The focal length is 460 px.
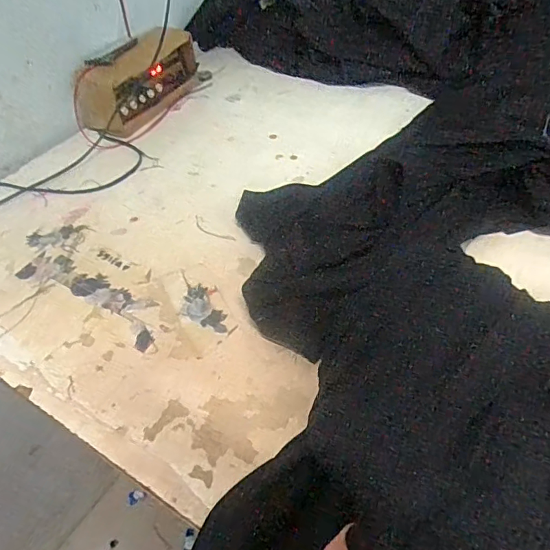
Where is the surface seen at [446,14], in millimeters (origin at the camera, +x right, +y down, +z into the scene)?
(236, -359, 646)

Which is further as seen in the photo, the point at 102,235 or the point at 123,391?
the point at 102,235

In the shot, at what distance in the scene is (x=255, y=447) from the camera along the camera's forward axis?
0.34 meters

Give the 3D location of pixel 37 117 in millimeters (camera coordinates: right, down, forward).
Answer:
(-317, -210, 610)

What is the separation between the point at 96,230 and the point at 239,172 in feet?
0.60

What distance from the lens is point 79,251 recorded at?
0.49 meters

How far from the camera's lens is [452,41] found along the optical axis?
2.086ft

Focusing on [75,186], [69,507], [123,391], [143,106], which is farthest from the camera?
[69,507]

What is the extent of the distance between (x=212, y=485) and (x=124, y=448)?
0.07m

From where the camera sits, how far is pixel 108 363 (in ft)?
1.31

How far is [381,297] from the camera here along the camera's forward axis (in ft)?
1.23

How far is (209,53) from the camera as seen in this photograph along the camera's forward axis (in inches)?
32.04

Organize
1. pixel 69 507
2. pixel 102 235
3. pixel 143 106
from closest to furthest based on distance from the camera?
pixel 102 235
pixel 143 106
pixel 69 507

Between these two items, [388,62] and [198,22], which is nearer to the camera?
[388,62]

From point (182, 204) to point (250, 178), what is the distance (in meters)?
0.09

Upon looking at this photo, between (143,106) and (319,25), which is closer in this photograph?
(143,106)

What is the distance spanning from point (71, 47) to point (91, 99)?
0.269 ft

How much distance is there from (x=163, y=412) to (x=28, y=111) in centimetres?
46.1

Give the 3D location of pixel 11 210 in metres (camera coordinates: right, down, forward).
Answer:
(-0.312, -0.076, 0.540)

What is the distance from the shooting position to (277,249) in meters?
0.42

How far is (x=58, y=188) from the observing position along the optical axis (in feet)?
1.86

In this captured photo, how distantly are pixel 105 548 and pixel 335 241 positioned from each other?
39.58 inches

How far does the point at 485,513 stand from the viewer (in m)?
0.27
